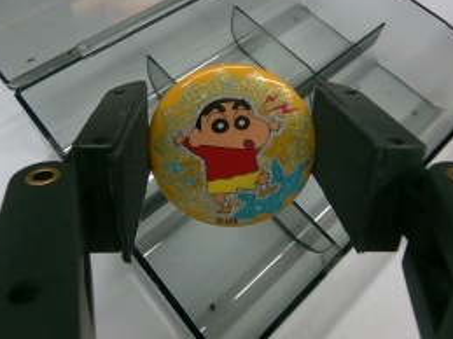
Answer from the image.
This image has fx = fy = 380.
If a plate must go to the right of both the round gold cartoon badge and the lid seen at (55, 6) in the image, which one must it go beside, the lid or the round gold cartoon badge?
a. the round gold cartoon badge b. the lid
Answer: a. the round gold cartoon badge
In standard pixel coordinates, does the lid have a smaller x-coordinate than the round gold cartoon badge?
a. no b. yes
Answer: b. yes
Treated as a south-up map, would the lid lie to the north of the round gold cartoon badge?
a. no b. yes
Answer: a. no
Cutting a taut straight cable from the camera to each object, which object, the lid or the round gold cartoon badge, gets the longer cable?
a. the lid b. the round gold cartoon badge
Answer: a. the lid
